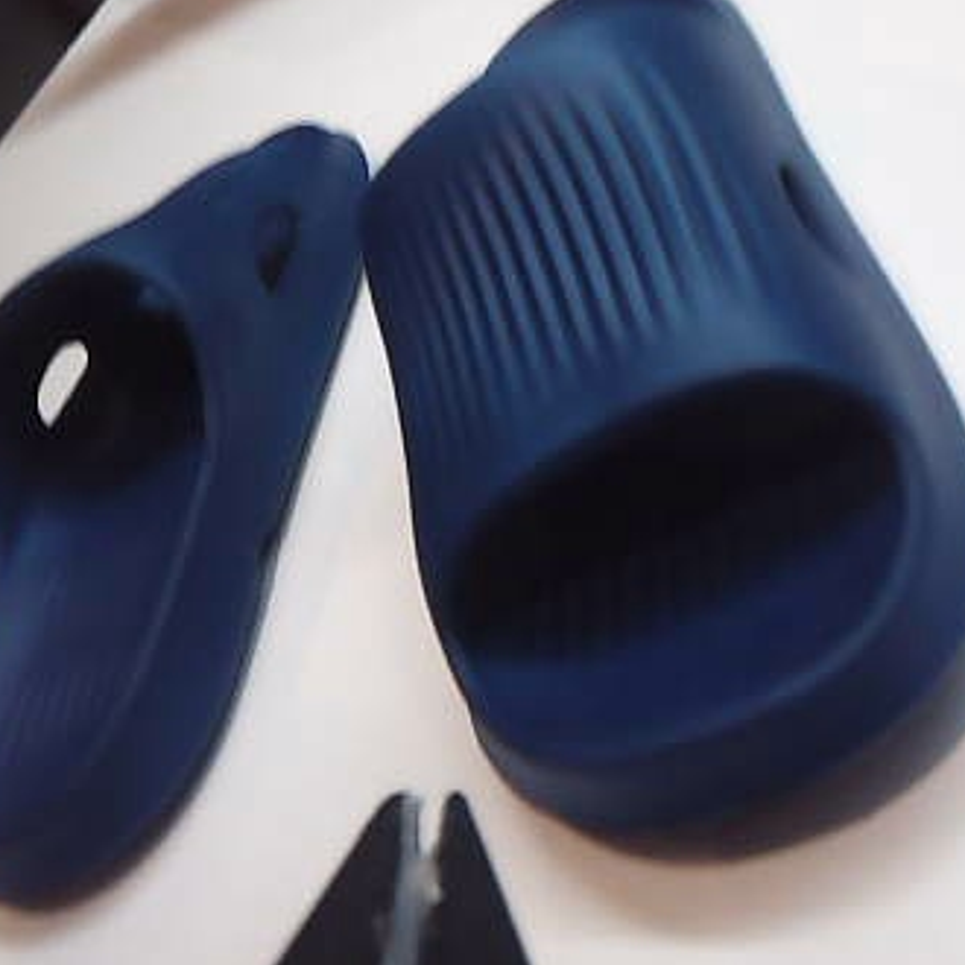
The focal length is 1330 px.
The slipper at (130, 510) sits 0.315 meters from the gripper's fingertips.
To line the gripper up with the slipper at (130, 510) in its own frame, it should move 0.119 meters to the left and 0.175 meters down.
